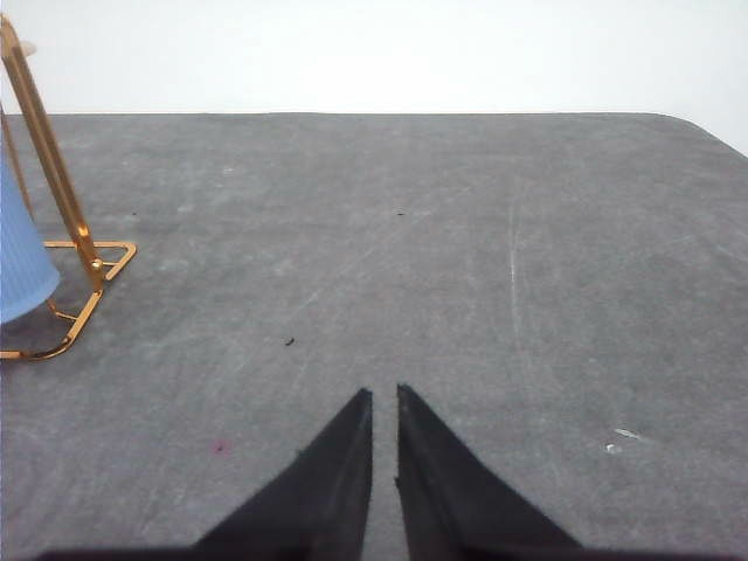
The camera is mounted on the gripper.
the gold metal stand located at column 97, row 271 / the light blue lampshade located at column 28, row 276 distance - 7.3 cm
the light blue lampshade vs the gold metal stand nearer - The light blue lampshade
